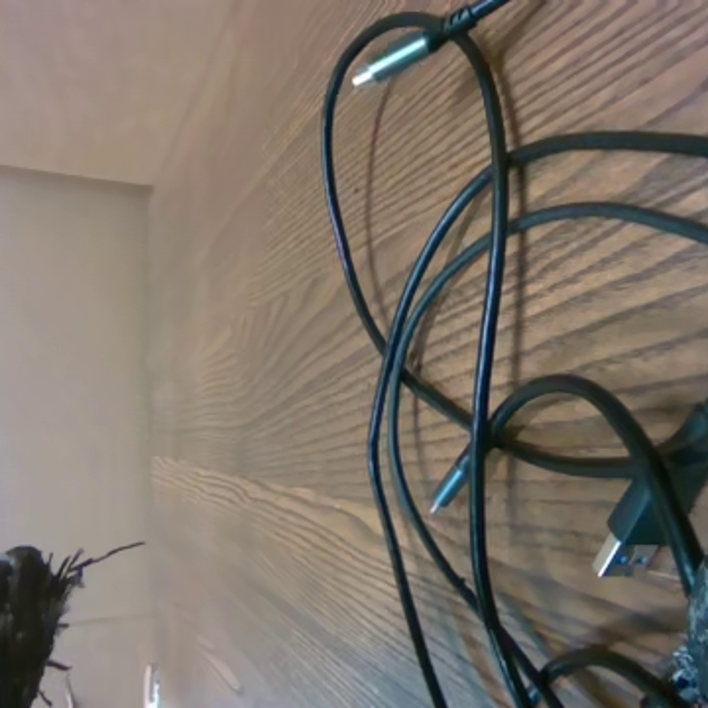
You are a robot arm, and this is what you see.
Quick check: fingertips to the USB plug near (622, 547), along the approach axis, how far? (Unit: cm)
5.1 centimetres
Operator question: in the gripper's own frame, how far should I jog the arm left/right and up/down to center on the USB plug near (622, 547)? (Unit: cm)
5.9 centimetres right, 3.8 centimetres down
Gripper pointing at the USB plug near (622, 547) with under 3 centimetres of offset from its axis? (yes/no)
no
